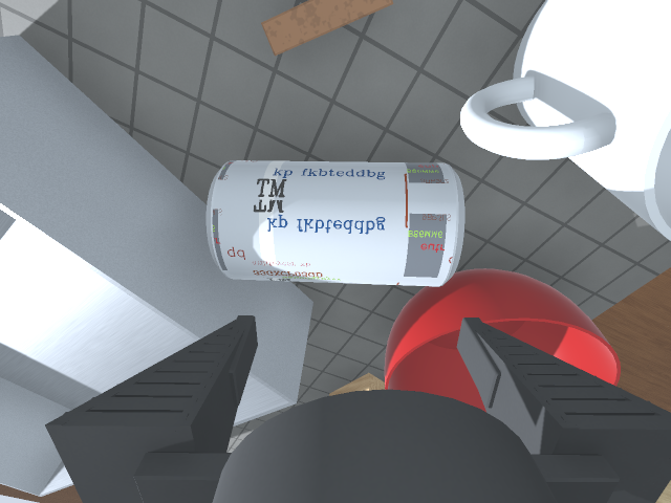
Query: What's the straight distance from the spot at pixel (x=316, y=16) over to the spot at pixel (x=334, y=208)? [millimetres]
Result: 82 mm.
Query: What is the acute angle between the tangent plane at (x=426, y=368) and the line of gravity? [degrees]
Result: 30°.
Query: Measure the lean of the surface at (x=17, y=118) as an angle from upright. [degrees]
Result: 0°.
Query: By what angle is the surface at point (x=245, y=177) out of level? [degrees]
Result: 72°.
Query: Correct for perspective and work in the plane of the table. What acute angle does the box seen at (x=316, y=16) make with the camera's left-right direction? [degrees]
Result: 20°.
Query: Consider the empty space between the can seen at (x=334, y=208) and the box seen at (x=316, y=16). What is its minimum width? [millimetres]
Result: 48 mm.
